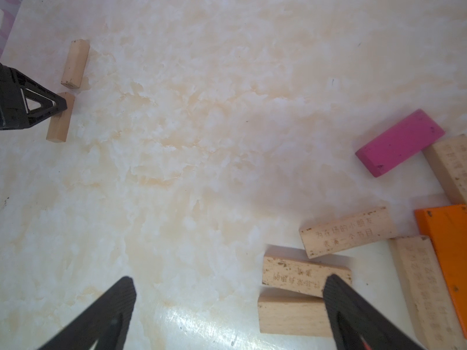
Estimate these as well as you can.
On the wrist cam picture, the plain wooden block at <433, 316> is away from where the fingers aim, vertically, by 7 centimetres down.
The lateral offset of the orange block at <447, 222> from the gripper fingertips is 18 centimetres right.
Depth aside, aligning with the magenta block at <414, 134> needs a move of 17 centimetres right and 4 centimetres up.
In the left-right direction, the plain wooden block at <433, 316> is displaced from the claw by 16 centimetres right.
